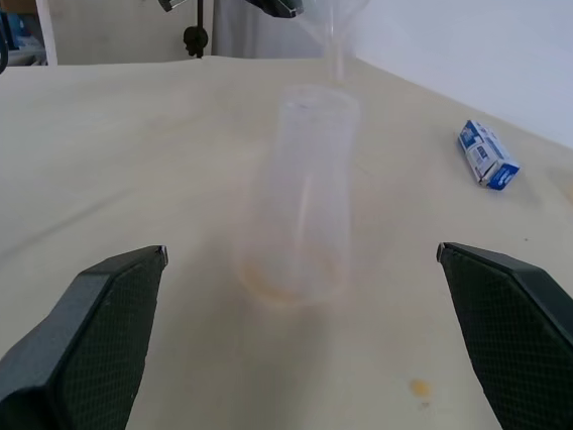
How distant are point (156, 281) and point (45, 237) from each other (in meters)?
0.229

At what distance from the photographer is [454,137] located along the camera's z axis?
56.1cm

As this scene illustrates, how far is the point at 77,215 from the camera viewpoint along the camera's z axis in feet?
0.991

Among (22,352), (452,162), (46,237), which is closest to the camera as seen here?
(22,352)

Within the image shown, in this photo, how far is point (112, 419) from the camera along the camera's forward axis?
0.067 m

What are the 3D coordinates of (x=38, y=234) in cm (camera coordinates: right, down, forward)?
(-17.7, 1.4, 28.0)

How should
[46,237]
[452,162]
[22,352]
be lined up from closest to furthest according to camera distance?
[22,352] → [46,237] → [452,162]

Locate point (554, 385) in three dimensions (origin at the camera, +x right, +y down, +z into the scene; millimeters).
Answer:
(42, 27, 61)

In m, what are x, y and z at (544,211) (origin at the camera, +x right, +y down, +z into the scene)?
(0.284, -0.004, 0.432)

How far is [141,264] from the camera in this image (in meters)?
0.086

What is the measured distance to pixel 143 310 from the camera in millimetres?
85

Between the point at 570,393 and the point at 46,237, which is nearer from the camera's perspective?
the point at 570,393

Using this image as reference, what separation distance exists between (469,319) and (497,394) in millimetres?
17

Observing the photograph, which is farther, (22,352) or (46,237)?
(46,237)

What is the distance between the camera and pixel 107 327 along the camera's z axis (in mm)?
67

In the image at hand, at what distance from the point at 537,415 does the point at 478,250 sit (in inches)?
1.42

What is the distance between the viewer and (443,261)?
0.103 meters

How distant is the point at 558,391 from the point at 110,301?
75mm

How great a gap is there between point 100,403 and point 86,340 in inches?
0.47

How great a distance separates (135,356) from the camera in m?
0.079

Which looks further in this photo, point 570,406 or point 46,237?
point 46,237

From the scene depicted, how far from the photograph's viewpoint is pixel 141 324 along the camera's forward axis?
0.083 m

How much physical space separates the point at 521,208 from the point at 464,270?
40.0 cm
